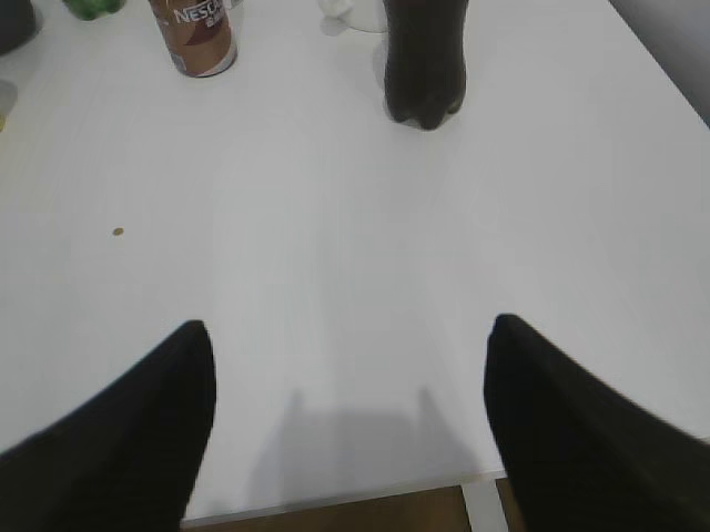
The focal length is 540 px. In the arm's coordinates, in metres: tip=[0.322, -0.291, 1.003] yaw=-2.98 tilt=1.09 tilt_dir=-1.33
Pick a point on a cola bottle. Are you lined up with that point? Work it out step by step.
Cola bottle: at (425, 62)
Where the gripper would land if it went straight down: (400, 511)
Error right in the image ≈ 0.037 m
Error up in the image ≈ 0.237 m
Image right, in the arm's axes = (cos(yaw), sin(yaw)) = (cos(-2.98), sin(-2.98)) = (-0.987, -0.161)
Image up, in the arm's axes = (-sin(yaw), cos(yaw)) = (0.161, -0.987)
Move = error right × image right + error up × image up = 0.037 × (-0.987, -0.161) + 0.237 × (0.161, -0.987) = (0.002, -0.240) m
Target = tip + move = (0.322, -0.291) + (0.002, -0.240) = (0.324, -0.531) m
Length of the move = √(0.002² + (-0.240)²) = 0.240 m
Lined up (within 0.02 m)? 0.240 ≥ 0.02, so no
